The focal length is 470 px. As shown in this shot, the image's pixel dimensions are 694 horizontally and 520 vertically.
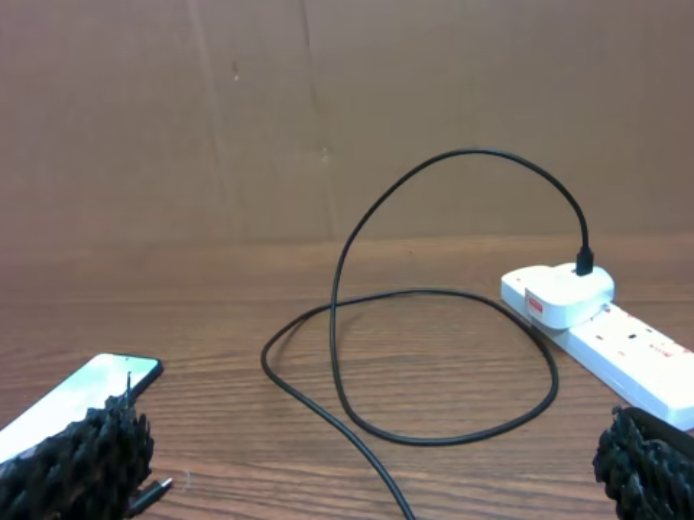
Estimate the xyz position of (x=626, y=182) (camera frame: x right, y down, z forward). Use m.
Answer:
(0.345, -0.096, 0.550)

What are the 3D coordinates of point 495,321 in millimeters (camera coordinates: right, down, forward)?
(141, 58, 436)

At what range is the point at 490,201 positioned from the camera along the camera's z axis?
597 millimetres

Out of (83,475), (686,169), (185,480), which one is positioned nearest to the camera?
(83,475)

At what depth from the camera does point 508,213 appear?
1.963ft

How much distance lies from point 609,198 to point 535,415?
0.361 m

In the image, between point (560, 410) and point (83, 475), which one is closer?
point (83, 475)

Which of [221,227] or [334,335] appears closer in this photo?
[334,335]

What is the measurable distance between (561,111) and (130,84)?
547mm

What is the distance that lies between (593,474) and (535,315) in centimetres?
13.8

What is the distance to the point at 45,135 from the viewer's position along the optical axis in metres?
0.692

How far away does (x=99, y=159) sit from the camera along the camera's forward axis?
2.266ft

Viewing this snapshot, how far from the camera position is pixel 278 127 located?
2.024 feet

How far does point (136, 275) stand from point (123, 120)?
212mm

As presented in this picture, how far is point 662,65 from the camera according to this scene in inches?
19.32

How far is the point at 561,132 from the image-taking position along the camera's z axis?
54.3 centimetres

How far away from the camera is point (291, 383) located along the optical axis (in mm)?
397
